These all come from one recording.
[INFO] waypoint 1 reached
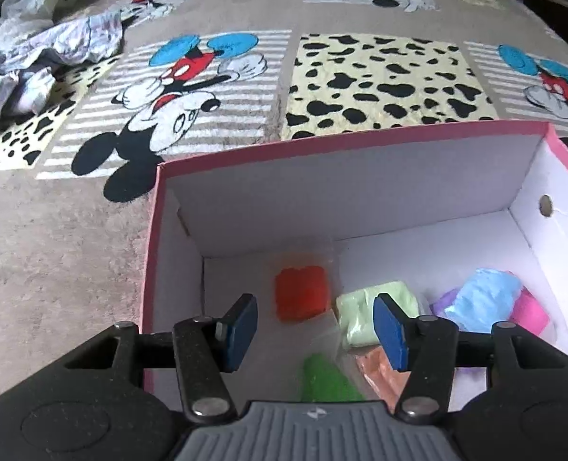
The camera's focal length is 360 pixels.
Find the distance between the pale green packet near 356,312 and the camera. about 22.7 centimetres
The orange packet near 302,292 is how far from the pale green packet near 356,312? about 4.1 centimetres
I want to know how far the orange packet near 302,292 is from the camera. about 24.6 centimetres
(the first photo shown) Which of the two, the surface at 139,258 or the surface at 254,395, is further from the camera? the surface at 139,258
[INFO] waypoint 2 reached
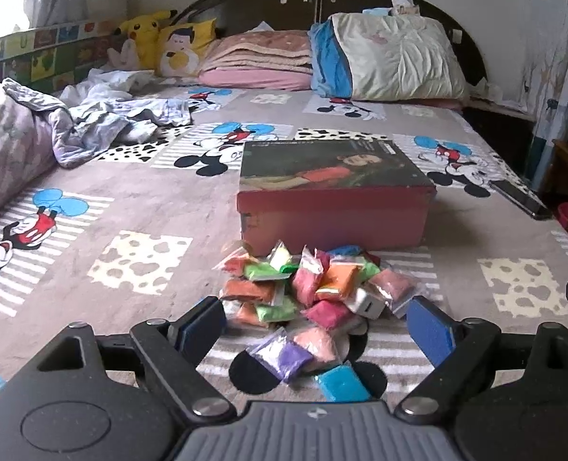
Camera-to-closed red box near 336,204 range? about 48.1 centimetres
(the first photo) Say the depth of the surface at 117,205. about 32.4 centimetres
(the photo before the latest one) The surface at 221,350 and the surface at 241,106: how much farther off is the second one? about 29.9 centimetres
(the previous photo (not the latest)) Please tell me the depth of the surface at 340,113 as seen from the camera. about 37.5 centimetres
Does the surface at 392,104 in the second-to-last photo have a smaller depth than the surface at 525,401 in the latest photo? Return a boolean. false
